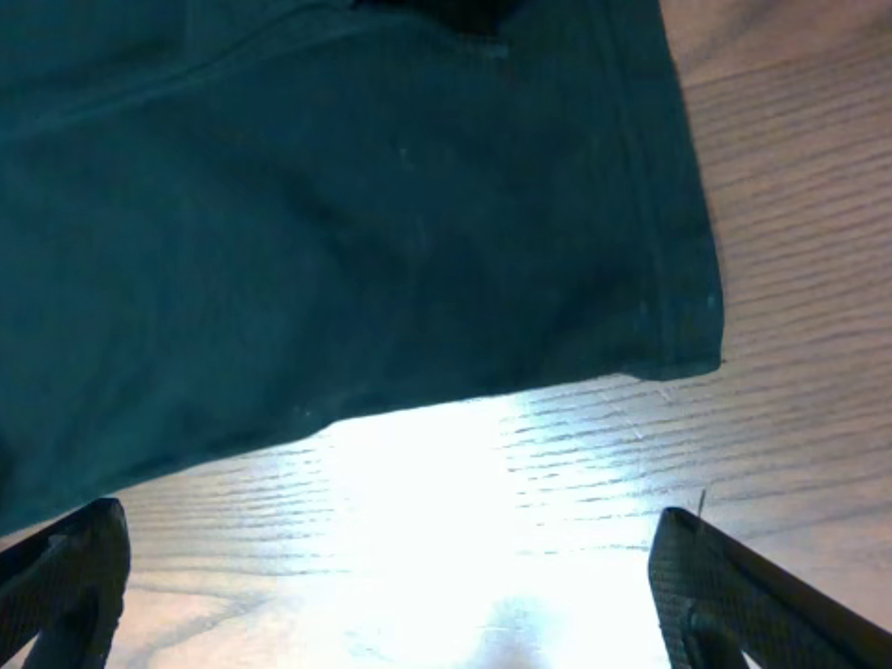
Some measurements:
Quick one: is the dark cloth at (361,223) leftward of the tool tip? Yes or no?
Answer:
yes
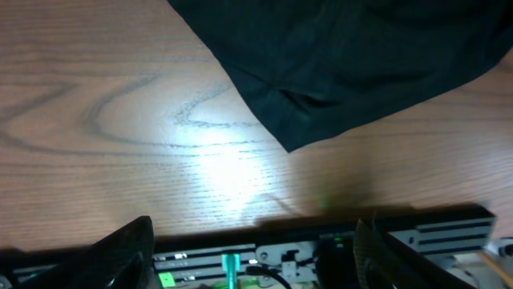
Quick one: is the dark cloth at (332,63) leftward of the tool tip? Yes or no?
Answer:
no
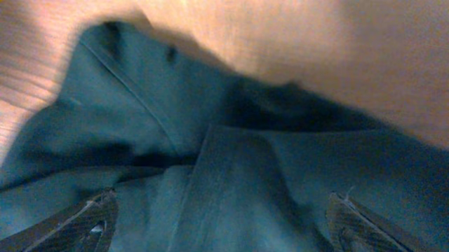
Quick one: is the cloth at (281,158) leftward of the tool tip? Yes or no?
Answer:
no
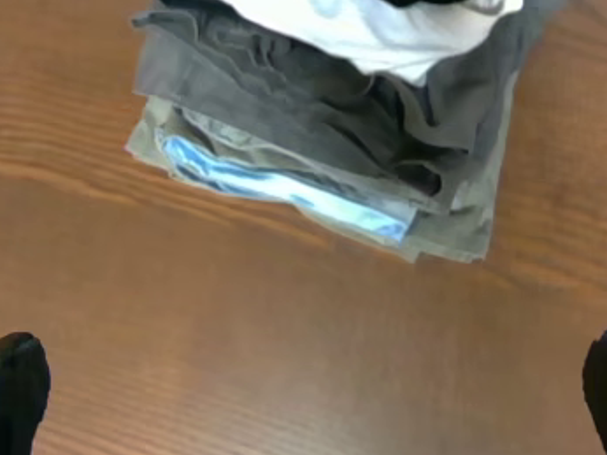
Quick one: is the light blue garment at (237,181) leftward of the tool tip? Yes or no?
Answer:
yes
